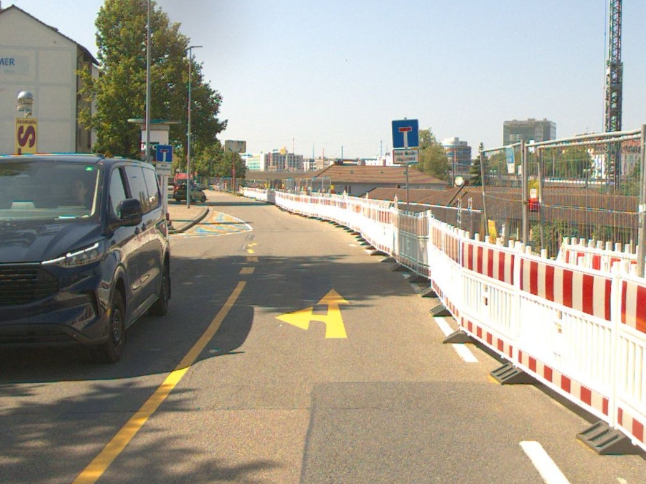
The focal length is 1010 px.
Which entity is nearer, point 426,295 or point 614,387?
point 614,387

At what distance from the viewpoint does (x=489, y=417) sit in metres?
6.95

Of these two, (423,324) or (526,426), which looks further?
(423,324)

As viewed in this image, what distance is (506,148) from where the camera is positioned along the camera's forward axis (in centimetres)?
1179

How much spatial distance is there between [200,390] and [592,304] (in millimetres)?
3150

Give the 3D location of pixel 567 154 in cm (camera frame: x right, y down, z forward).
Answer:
(233, -79, 948)

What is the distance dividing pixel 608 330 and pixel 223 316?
23.1ft

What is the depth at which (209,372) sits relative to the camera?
8.99 metres

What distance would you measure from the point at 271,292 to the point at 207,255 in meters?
8.85

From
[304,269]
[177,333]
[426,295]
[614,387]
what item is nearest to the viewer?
[614,387]

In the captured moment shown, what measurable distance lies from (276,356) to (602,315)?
4018 millimetres

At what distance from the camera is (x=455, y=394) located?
7840 millimetres

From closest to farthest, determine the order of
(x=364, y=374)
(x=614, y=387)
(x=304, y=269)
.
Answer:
(x=614, y=387), (x=364, y=374), (x=304, y=269)

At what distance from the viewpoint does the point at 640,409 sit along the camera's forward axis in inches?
236

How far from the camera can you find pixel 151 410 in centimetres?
743

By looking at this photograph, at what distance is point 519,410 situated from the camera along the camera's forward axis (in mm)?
7230

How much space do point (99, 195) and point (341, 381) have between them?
13.6ft

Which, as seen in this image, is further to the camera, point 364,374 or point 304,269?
point 304,269

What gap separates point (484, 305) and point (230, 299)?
5724mm

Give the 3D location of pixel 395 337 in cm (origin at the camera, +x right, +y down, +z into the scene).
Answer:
(79, 99, 1095)

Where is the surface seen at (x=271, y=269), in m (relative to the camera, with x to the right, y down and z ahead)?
(-0.97, 0.50, 19.27)

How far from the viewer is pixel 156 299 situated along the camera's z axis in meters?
12.0

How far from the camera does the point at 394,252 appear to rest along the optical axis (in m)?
20.7
